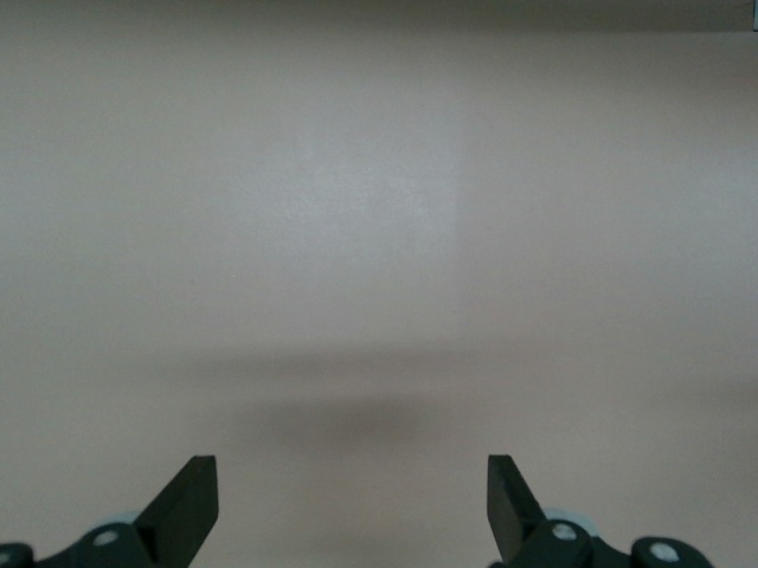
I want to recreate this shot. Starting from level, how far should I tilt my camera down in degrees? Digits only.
85

